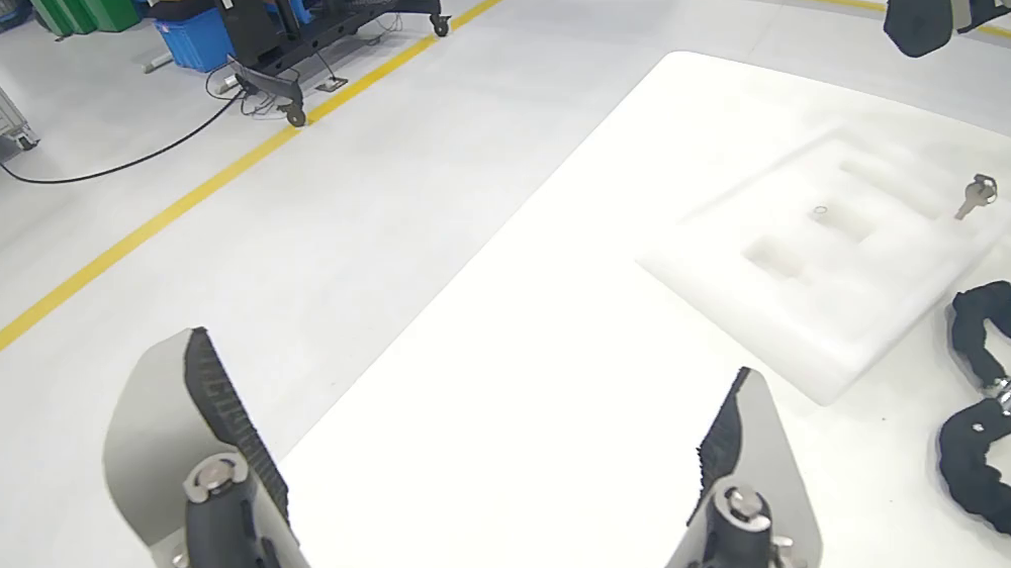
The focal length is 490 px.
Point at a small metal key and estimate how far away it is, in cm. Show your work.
Pixel: (983, 188)
Edge pixels: (960, 219), (992, 177)
Size in the image = √((992 − 960)² + (219 − 177)²) = 53 px
True size ≈ 4.6 cm
Depth = focal length × true size / size in the image = 490 × 4.6 / 53 = 42.5 cm
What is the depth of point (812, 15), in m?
2.194
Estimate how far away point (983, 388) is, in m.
0.341
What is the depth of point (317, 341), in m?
1.218
